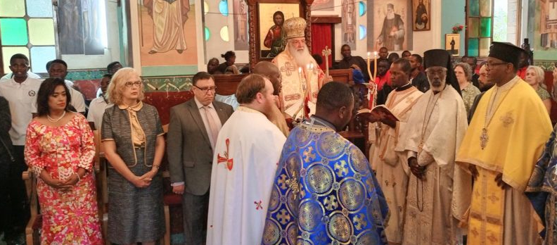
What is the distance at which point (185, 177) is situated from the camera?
4203 mm

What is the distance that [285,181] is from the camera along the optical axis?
2772 mm

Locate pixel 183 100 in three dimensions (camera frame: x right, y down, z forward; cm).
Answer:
(-139, -33, 756)

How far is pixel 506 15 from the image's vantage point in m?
16.6

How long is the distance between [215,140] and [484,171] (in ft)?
6.88

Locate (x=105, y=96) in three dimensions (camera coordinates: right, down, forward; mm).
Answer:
(-1863, -284, 5546)

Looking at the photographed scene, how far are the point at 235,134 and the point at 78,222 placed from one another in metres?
1.75

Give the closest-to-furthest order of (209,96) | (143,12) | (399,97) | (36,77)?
(209,96) < (399,97) < (36,77) < (143,12)

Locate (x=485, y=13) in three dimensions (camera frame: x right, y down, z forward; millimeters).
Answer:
(6180, -3242, 15141)

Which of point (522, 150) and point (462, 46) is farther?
point (462, 46)

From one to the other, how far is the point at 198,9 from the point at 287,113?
126 inches

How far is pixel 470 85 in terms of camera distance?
583 centimetres

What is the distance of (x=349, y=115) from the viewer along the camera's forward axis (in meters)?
2.65

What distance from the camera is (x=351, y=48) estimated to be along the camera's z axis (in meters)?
14.7

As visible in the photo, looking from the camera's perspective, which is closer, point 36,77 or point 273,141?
point 273,141

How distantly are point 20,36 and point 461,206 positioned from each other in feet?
33.1

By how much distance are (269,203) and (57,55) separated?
9.77 m

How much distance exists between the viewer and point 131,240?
4097 mm

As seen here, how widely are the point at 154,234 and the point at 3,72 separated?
317 inches

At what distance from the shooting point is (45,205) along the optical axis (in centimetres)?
404

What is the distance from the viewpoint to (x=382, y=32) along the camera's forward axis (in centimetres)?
1479

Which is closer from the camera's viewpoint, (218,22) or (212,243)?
(212,243)

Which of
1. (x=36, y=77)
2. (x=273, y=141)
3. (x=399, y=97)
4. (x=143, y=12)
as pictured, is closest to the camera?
(x=273, y=141)
